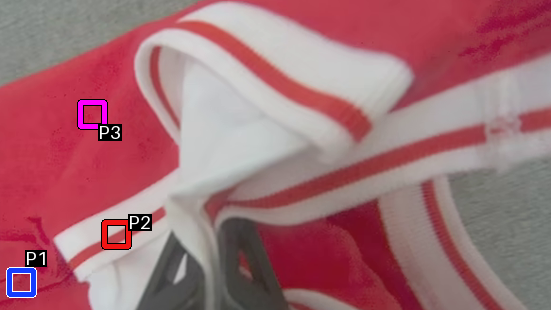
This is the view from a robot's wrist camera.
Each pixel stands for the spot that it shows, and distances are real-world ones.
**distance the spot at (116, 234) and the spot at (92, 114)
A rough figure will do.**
Approximately 2 inches

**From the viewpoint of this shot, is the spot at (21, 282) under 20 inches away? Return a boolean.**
True

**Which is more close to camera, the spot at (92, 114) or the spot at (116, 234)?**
The spot at (116, 234)

